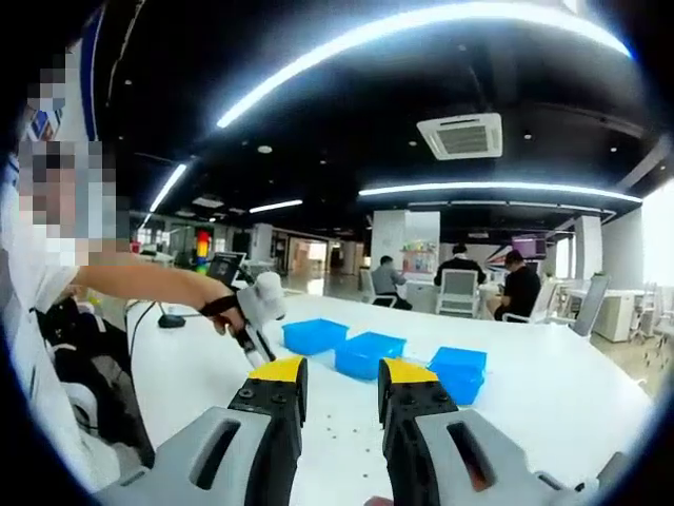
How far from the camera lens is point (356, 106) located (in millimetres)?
2093

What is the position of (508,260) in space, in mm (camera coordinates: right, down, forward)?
(1694, 61, 1811)

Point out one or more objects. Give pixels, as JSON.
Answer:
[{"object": "bins", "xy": [370, 353]}]

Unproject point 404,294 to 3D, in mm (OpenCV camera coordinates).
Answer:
(951, 599, 3236)

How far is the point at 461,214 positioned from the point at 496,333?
5071 millimetres

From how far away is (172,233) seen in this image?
4.551 meters

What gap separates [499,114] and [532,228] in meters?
4.212

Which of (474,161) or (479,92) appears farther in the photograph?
(474,161)

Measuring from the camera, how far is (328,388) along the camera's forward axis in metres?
0.375

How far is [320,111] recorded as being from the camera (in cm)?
222.0

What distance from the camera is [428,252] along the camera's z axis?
3.925 metres

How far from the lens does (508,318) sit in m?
1.607

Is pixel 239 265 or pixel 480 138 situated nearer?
pixel 239 265

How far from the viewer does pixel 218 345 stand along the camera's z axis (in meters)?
0.495

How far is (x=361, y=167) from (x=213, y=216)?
4.009 meters

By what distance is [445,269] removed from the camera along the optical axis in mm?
2425

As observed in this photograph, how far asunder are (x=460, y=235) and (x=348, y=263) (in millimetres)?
2884

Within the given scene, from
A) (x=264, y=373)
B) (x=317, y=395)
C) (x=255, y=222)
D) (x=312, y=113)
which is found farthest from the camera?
(x=255, y=222)
